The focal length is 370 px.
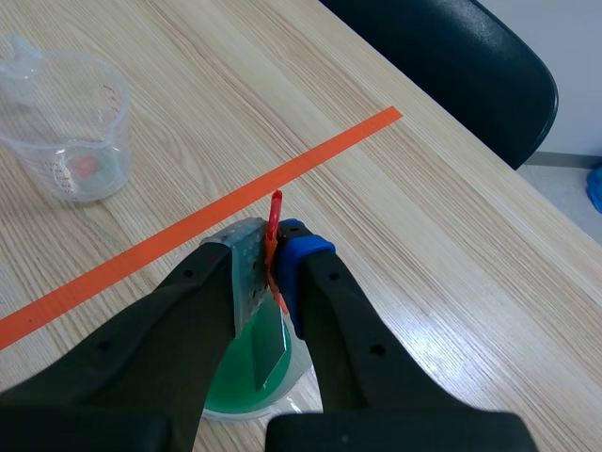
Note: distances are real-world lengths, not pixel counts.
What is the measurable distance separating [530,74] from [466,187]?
0.169 meters

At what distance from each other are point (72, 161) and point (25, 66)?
8.9cm

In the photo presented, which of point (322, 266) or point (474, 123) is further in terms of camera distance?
point (474, 123)

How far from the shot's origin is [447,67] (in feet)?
1.596

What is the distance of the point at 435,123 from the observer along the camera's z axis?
0.455 meters

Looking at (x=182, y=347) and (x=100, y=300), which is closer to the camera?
(x=182, y=347)

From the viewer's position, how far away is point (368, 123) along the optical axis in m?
0.428

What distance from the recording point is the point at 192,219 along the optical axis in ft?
1.054

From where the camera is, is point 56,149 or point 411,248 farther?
point 411,248

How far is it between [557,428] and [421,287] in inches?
6.14

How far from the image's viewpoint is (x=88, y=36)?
0.401 meters

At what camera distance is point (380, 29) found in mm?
519

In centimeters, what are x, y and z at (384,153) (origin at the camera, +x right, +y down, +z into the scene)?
(8.7, -7.9, 41.1)

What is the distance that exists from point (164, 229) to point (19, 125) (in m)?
0.133

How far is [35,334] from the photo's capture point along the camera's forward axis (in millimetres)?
253

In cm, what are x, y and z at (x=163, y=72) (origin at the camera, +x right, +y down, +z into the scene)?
(-15.6, -16.4, 39.8)

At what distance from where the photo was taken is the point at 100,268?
28.4 cm

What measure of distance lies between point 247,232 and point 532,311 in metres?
0.348

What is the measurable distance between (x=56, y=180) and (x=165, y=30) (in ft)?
0.843

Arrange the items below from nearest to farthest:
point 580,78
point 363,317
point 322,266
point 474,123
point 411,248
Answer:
point 363,317
point 322,266
point 411,248
point 474,123
point 580,78

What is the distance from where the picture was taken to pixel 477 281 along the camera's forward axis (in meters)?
0.356

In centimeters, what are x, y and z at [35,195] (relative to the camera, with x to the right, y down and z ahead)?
(-22.4, -2.4, 30.1)

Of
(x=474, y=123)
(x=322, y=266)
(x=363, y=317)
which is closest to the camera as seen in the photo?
(x=363, y=317)
